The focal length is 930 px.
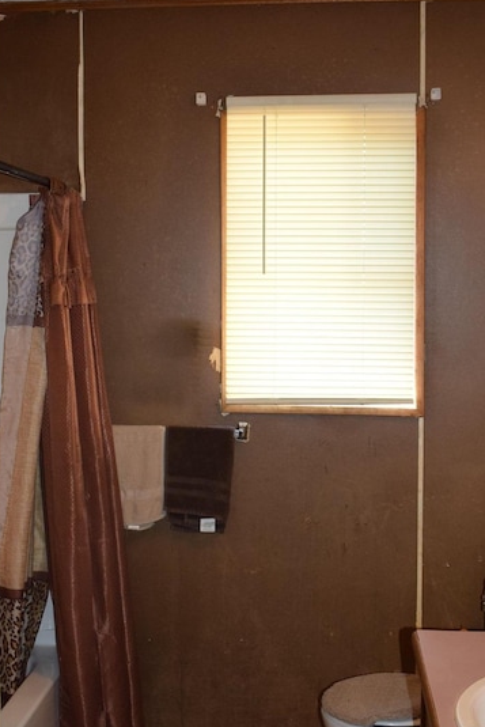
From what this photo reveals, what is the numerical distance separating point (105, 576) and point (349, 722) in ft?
2.92

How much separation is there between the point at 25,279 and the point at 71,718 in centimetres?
145

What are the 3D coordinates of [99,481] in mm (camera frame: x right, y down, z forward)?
(-462, 382, 2998)

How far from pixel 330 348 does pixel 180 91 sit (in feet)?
3.33

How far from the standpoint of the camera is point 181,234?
10.4 ft

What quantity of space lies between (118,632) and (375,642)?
881mm

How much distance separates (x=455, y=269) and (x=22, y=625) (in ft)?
6.03

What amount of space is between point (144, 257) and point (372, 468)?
1.06 metres

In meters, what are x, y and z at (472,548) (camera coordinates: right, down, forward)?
(0.77, 0.62, 3.16)

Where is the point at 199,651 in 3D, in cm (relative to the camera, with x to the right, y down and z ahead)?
(-15, 101, 327)

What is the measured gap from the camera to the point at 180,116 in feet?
10.3

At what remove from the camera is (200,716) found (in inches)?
130

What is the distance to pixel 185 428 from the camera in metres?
3.19

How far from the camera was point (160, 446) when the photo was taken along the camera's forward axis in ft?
10.5

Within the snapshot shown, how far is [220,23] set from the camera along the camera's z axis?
123 inches

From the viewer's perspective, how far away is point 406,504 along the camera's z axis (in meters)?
3.16

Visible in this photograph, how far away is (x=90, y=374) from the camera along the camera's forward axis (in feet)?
9.82

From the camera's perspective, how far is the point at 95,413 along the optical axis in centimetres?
300
